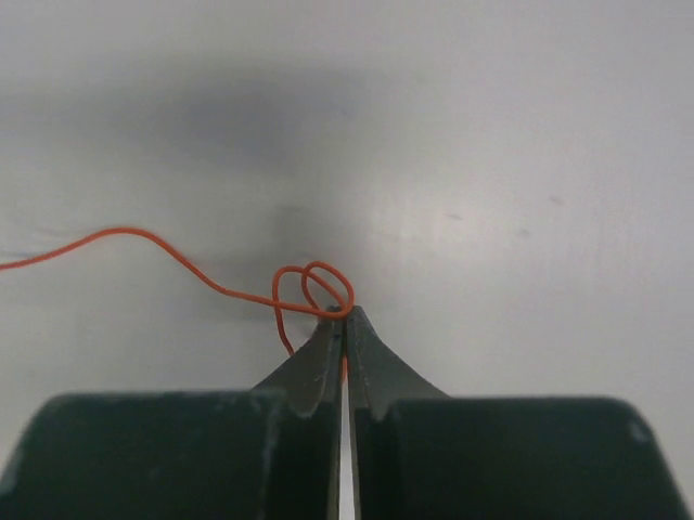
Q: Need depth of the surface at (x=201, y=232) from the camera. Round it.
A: It's roughly 15 cm from the lens.
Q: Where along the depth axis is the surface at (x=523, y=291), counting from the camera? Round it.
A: Looks like 16 cm.
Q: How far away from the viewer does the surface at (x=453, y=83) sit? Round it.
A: It's 15 cm away.
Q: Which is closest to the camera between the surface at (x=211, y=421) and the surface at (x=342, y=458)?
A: The surface at (x=211, y=421) is closest.
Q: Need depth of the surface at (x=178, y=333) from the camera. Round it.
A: Roughly 15 cm from the viewpoint.
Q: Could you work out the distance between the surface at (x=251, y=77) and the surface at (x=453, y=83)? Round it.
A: Approximately 7 cm.
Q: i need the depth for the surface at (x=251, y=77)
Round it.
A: Looks like 14 cm.
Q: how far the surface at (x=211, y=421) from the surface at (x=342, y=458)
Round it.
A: approx 7 cm
